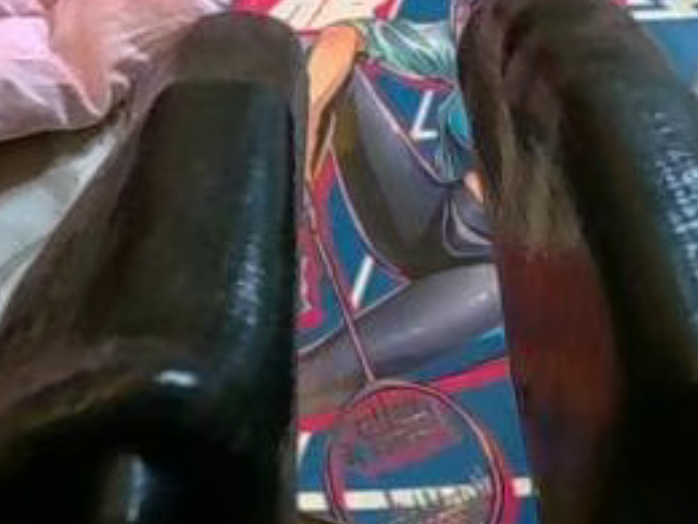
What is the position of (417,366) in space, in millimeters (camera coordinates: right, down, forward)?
(17, 26, 279)

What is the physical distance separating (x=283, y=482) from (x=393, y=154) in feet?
0.771

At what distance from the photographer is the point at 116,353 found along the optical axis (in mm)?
74

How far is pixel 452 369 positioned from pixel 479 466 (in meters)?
0.026

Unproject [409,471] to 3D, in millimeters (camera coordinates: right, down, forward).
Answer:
(15, 50, 267)

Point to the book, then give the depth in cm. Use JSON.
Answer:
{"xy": [420, 399], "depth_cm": 27.5}

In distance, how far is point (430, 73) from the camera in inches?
12.73

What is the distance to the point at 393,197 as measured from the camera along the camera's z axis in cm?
30.4

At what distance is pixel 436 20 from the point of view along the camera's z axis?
1.093 feet

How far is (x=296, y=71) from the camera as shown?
9.0 centimetres

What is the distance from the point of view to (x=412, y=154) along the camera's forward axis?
310mm

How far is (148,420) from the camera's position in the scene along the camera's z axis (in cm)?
7.2

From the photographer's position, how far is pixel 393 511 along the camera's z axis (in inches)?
10.39

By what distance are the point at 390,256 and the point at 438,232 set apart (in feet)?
0.049

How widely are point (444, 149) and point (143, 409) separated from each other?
0.245m
